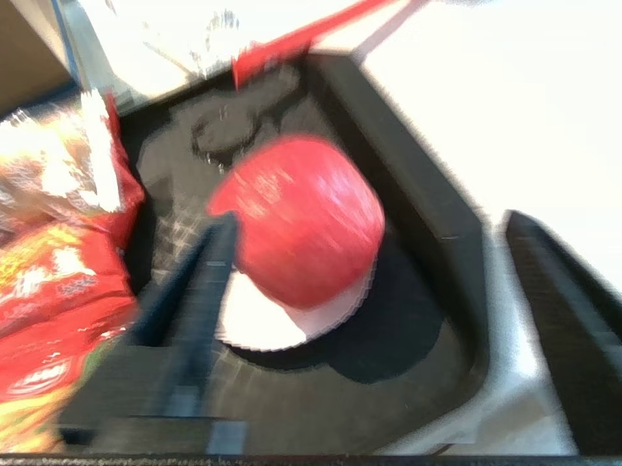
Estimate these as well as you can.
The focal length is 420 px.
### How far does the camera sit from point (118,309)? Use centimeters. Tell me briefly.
Its depth is about 20.7 cm.

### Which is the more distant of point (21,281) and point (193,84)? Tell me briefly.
It's point (193,84).

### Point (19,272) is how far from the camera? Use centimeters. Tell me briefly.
21.5 cm, roughly.

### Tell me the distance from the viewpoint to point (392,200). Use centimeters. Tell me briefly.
Point (392,200) sits about 21.3 cm away.

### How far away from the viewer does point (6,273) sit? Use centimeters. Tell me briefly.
I'd say 21.7 cm.

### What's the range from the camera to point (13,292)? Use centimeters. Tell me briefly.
The depth is 21.0 cm.

